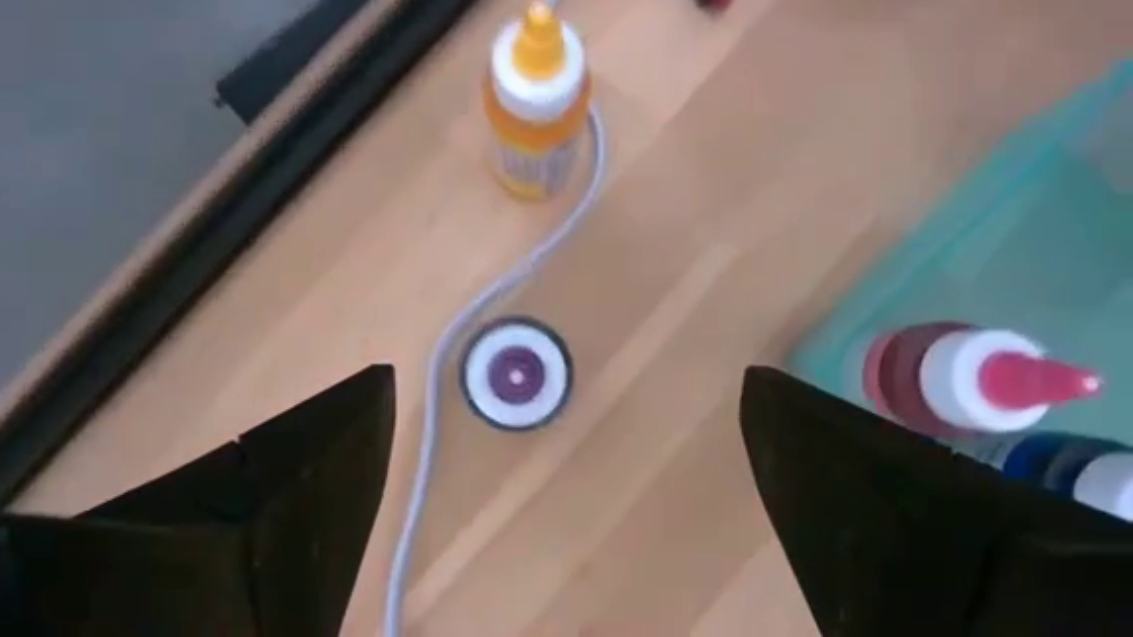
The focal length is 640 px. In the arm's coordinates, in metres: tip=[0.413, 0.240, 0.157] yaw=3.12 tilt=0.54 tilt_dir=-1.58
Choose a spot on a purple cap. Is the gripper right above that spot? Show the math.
Purple cap: at (517, 372)
Spot straight below the gripper: (546, 405)
Offset right in the picture ~ -0.008 m
Offset up in the picture ~ 0.009 m
Picture right, in the arm's axes = (cos(yaw), sin(yaw)) = (cos(3.12), sin(3.12)) = (-1.000, 0.022)
Picture up, in the arm's axes = (-sin(yaw), cos(yaw)) = (-0.022, -1.000)
Move = offset right * picture right + offset up * picture up = -0.008 * (-1.000, 0.022) + 0.009 * (-0.022, -1.000) = (0.008, -0.009) m
Goal = tip + move = (0.413, 0.240) + (0.008, -0.009) = (0.421, 0.231) m
Distance to move = sqrt(0.008**2 + (-0.009)**2) = 0.012 m
Lined up (within 0.02 m)? 0.012 < 0.02, so yes
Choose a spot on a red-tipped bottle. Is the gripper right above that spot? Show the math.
Red-tipped bottle: at (965, 376)
Spot straight below the gripper: (546, 405)
Offset right in the picture ~ 0.112 m
Offset up in the picture ~ 0.007 m
Picture right, in the arm's axes = (cos(yaw), sin(yaw)) = (cos(3.12), sin(3.12)) = (-1.000, 0.022)
Picture up, in the arm's axes = (-sin(yaw), cos(yaw)) = (-0.022, -1.000)
Move = offset right * picture right + offset up * picture up = 0.112 * (-1.000, 0.022) + 0.007 * (-0.022, -1.000) = (-0.112, -0.005) m
Goal = tip + move = (0.413, 0.240) + (-0.112, -0.005) = (0.301, 0.235) m
Distance to move = sqrt((-0.112)**2 + (-0.005)**2) = 0.112 m
Lined up (within 0.02 m)? 0.112 >= 0.02, so no
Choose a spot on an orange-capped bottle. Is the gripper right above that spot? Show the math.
Orange-capped bottle: at (536, 103)
Spot straight below the gripper: (546, 405)
Offset right in the picture ~ -0.002 m
Offset up in the picture ~ 0.085 m
Picture right, in the arm's axes = (cos(yaw), sin(yaw)) = (cos(3.12), sin(3.12)) = (-1.000, 0.022)
Picture up, in the arm's axes = (-sin(yaw), cos(yaw)) = (-0.022, -1.000)
Move = offset right * picture right + offset up * picture up = -0.002 * (-1.000, 0.022) + 0.085 * (-0.022, -1.000) = (0.000, -0.085) m
Goal = tip + move = (0.413, 0.240) + (0.000, -0.085) = (0.413, 0.155) m
Distance to move = sqrt(0.000**2 + (-0.085)**2) = 0.085 m
Lined up (within 0.02 m)? 0.085 >= 0.02, so no
